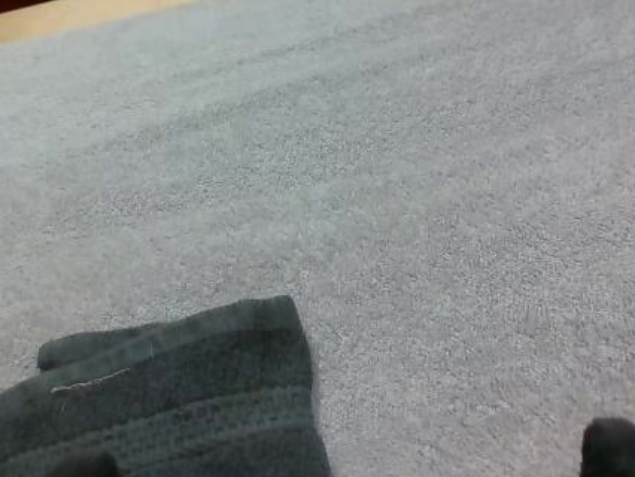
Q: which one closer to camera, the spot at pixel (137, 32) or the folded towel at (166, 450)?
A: The folded towel at (166, 450).
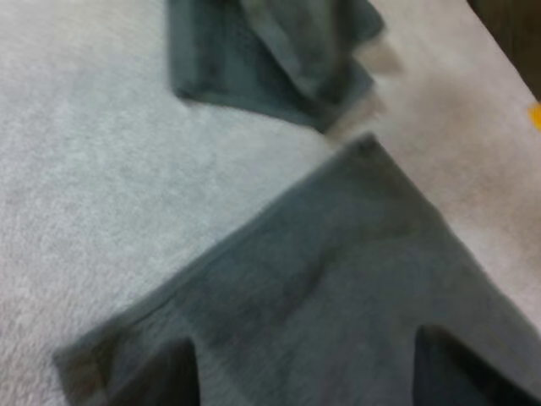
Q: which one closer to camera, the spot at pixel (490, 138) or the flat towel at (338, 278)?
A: The flat towel at (338, 278).
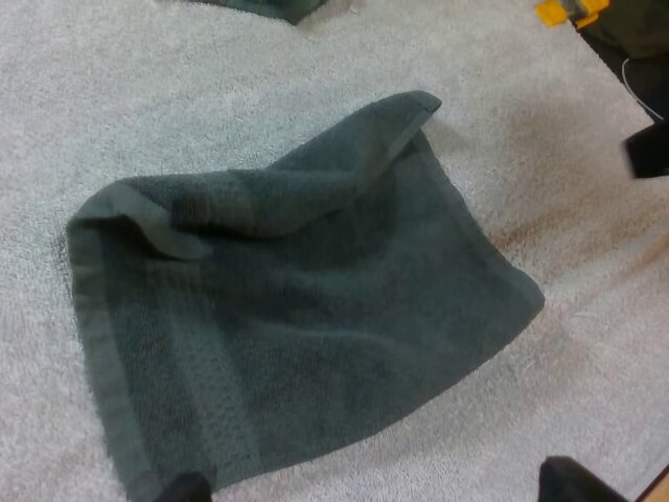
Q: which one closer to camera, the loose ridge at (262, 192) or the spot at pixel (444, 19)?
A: The loose ridge at (262, 192).
